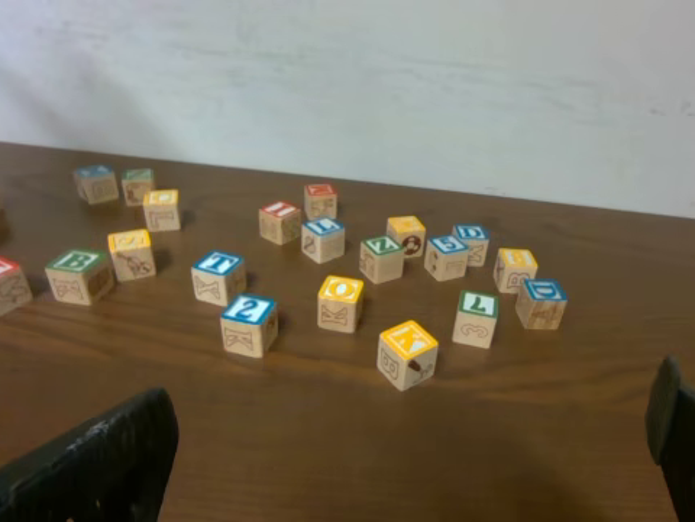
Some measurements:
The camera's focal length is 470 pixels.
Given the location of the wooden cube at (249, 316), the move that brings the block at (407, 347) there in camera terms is 4 in left, 1 in up and 0 in forward.
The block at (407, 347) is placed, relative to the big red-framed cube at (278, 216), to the right in this shot.
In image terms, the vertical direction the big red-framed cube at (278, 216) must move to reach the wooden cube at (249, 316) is down.
